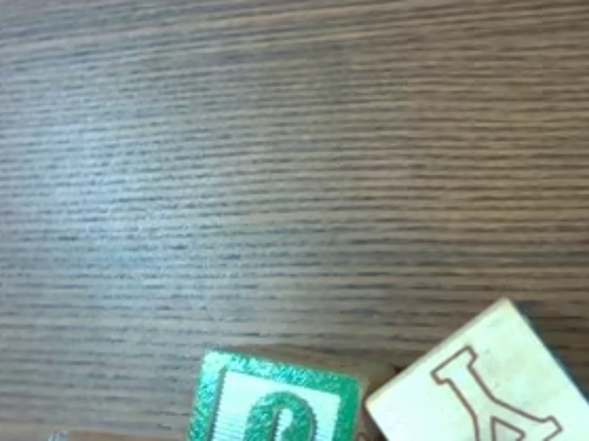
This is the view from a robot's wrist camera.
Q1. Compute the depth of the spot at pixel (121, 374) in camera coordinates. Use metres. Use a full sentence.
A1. Looking through the camera, the spot at pixel (121, 374) is about 0.165 m away.

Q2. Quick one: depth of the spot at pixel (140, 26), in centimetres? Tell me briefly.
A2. The spot at pixel (140, 26) sits 17.6 cm from the camera.

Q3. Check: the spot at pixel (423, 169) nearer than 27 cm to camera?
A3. Yes.

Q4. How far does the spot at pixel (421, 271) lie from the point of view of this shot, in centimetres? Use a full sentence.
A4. From the viewpoint of this photo, the spot at pixel (421, 271) is 14.3 cm away.

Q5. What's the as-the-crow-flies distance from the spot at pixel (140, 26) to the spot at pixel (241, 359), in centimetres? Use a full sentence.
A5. As the crow flies, the spot at pixel (140, 26) to the spot at pixel (241, 359) is 9.4 cm.

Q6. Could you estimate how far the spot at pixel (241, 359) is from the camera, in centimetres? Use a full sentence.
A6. The distance between the lens and the spot at pixel (241, 359) is 12.2 cm.

